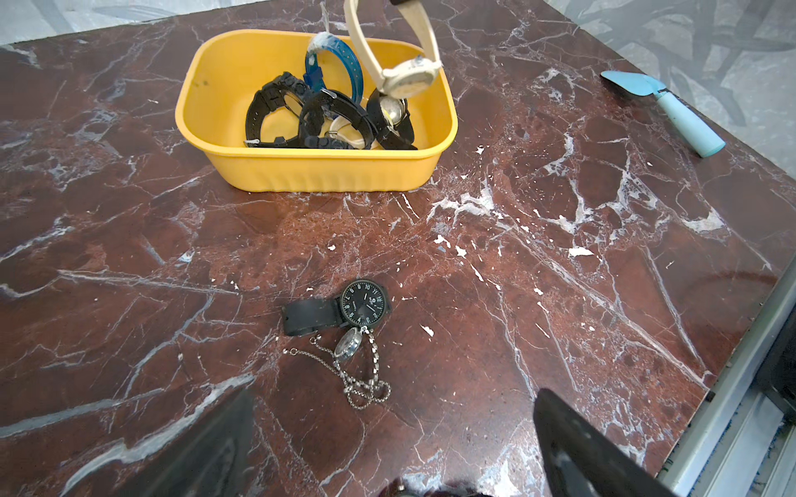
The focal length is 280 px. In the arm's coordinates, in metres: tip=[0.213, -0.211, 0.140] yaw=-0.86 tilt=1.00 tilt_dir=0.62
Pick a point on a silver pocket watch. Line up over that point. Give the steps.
Silver pocket watch: at (348, 344)
Spot straight below the gripper: (372, 413)
Offset right in the picture ≈ -0.020 m
Offset up in the picture ≈ 0.041 m
Picture right, in the arm's axes = (cos(yaw), sin(yaw)) = (cos(-0.86), sin(-0.86)) = (0.652, -0.758)
Picture up, in the arm's axes = (-sin(yaw), cos(yaw)) = (0.758, 0.652)
Move = offset right * picture right + offset up * picture up = -0.020 * (0.652, -0.758) + 0.041 * (0.758, 0.652) = (0.018, 0.042) m
Target = tip + move = (0.213, -0.211) + (0.018, 0.042) = (0.231, -0.169) m
Length of the move = sqrt(0.018^2 + 0.042^2) = 0.046 m
Lined up already (within 0.02 m)? 0.046 >= 0.02, so no
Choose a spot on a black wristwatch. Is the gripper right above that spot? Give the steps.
Black wristwatch: at (345, 310)
Spot straight below the gripper: (372, 413)
Offset right in the picture ≈ -0.026 m
Offset up in the picture ≈ 0.068 m
Picture right, in the arm's axes = (cos(yaw), sin(yaw)) = (cos(-0.86), sin(-0.86)) = (0.652, -0.758)
Picture up, in the arm's axes = (-sin(yaw), cos(yaw)) = (0.758, 0.652)
Move = offset right * picture right + offset up * picture up = -0.026 * (0.652, -0.758) + 0.068 * (0.758, 0.652) = (0.035, 0.064) m
Target = tip + move = (0.213, -0.211) + (0.035, 0.064) = (0.248, -0.147) m
Length of the move = sqrt(0.035^2 + 0.064^2) = 0.073 m
Lined up (within 0.02 m)? 0.073 >= 0.02, so no
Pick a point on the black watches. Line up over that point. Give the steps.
Black watches: at (309, 116)
Spot straight below the gripper: (372, 413)
Offset right in the picture ≈ -0.076 m
Offset up in the picture ≈ 0.243 m
Picture right, in the arm's axes = (cos(yaw), sin(yaw)) = (cos(-0.86), sin(-0.86)) = (0.652, -0.758)
Picture up, in the arm's axes = (-sin(yaw), cos(yaw)) = (0.758, 0.652)
Move = offset right * picture right + offset up * picture up = -0.076 * (0.652, -0.758) + 0.243 * (0.758, 0.652) = (0.135, 0.216) m
Target = tip + move = (0.213, -0.211) + (0.135, 0.216) = (0.348, 0.005) m
Length of the move = sqrt(0.135^2 + 0.216^2) = 0.255 m
Lined up already (within 0.02 m)? 0.255 >= 0.02, so no
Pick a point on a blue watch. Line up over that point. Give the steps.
Blue watch: at (345, 56)
Spot straight below the gripper: (372, 413)
Offset right in the picture ≈ -0.044 m
Offset up in the picture ≈ 0.291 m
Picture right, in the arm's axes = (cos(yaw), sin(yaw)) = (cos(-0.86), sin(-0.86)) = (0.652, -0.758)
Picture up, in the arm's axes = (-sin(yaw), cos(yaw)) = (0.758, 0.652)
Move = offset right * picture right + offset up * picture up = -0.044 * (0.652, -0.758) + 0.291 * (0.758, 0.652) = (0.192, 0.223) m
Target = tip + move = (0.213, -0.211) + (0.192, 0.223) = (0.405, 0.012) m
Length of the move = sqrt(0.192^2 + 0.223^2) = 0.294 m
Lined up already (within 0.02 m)? 0.294 >= 0.02, so no
